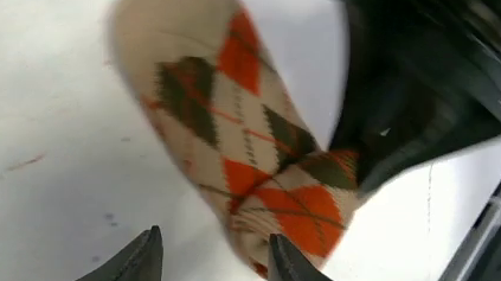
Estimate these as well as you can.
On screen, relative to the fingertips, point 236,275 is lower.
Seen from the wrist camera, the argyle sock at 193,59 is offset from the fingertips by 12 millimeters left.
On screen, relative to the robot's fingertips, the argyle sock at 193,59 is higher.
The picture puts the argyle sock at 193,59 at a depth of 200 millimeters.
